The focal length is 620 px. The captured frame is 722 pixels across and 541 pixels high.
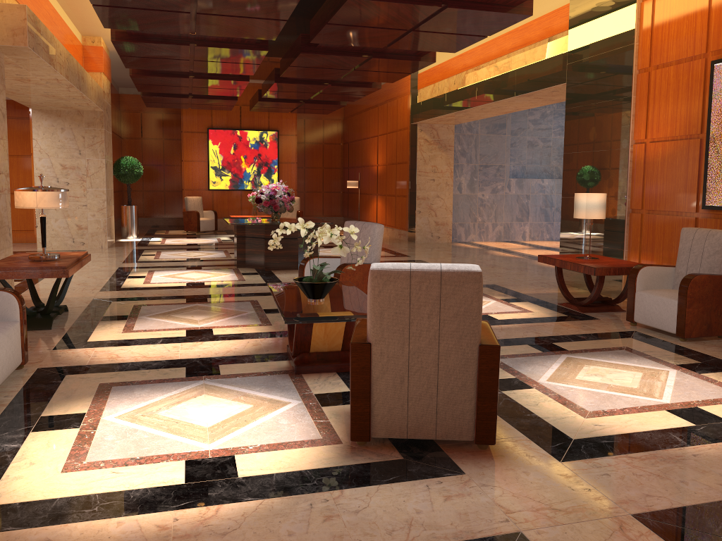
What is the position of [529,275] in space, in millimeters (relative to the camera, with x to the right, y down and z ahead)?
(2548, 448, 9465)

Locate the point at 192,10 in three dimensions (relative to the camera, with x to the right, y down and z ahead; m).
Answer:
(-1.92, -2.70, 7.15)

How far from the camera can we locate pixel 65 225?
12420mm

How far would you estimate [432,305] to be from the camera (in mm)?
3008

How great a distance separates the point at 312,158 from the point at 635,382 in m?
17.0

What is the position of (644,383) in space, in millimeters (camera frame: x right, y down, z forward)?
(1946, 950, 4294)

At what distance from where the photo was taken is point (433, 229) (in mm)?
14524

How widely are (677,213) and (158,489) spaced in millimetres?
5975

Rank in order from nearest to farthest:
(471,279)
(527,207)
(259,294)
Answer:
(471,279), (259,294), (527,207)

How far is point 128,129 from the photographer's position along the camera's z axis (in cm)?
1897

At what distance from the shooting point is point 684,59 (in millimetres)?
6550

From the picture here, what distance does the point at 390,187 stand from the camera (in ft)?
52.6

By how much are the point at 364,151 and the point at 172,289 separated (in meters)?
11.2

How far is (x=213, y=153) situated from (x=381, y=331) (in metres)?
15.4

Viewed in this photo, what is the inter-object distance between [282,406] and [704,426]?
243 cm

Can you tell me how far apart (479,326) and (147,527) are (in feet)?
5.53

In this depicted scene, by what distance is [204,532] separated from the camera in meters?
2.41

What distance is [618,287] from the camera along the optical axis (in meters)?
7.50

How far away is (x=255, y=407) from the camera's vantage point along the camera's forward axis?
12.3 ft

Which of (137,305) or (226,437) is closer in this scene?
(226,437)

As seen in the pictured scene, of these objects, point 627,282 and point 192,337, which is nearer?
point 192,337

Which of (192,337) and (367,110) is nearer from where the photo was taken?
(192,337)

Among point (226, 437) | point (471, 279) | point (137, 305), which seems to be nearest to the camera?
point (471, 279)
